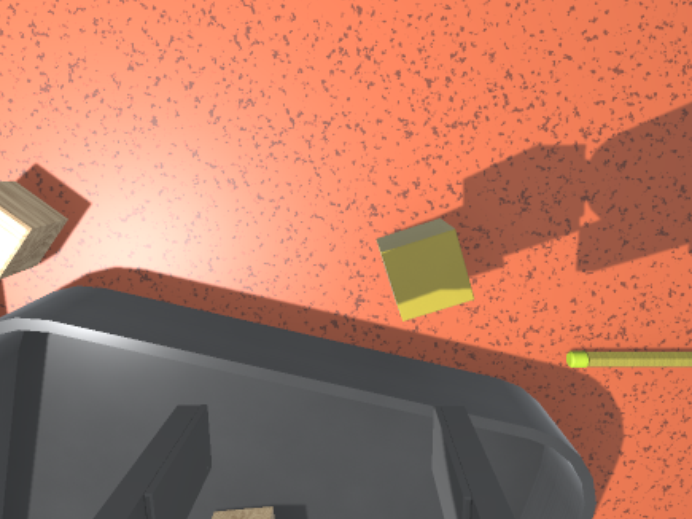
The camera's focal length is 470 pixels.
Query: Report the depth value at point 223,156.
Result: 0.228m
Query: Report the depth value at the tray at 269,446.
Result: 0.261m
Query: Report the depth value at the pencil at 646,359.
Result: 0.246m
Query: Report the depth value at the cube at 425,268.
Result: 0.207m
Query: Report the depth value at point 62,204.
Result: 0.233m
